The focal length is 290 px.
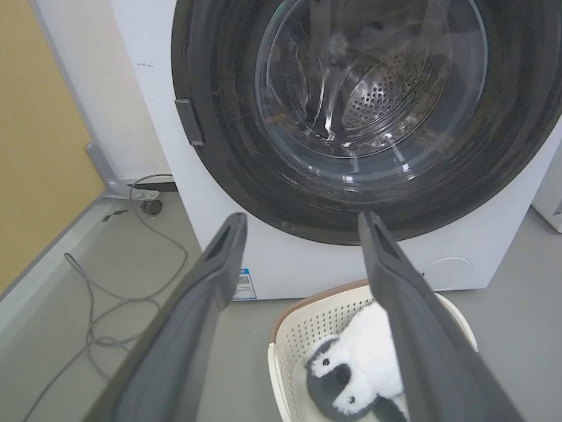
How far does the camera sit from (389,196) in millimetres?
442

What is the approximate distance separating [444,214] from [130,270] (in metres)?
0.835

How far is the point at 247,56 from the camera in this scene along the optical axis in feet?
1.180

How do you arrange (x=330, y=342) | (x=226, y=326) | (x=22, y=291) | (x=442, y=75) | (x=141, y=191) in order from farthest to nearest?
(x=141, y=191)
(x=22, y=291)
(x=226, y=326)
(x=330, y=342)
(x=442, y=75)

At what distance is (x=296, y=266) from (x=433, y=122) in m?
0.367

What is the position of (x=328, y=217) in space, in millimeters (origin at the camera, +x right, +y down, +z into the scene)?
(77, 12, 466)

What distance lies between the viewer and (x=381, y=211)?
445 mm

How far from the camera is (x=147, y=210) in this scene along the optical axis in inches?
41.38

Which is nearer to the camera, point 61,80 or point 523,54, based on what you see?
point 523,54

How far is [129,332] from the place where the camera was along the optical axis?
2.297 feet

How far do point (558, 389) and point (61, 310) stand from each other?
44.63 inches

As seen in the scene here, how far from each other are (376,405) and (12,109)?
1084 millimetres

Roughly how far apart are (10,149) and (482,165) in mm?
1065

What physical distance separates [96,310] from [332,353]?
24.61 inches

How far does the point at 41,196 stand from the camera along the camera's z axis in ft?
2.794

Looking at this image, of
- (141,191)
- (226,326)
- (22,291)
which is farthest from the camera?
(141,191)

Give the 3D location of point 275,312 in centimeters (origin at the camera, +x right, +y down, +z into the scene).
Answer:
(-1.3, 23.7, 67.3)

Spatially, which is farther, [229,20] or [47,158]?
[47,158]

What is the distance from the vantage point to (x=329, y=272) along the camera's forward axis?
59.2 cm

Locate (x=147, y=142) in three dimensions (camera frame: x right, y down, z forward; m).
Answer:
(-0.472, -0.243, 1.041)

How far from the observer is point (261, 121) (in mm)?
416

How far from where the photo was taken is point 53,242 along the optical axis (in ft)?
2.918

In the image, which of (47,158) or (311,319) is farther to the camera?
(47,158)
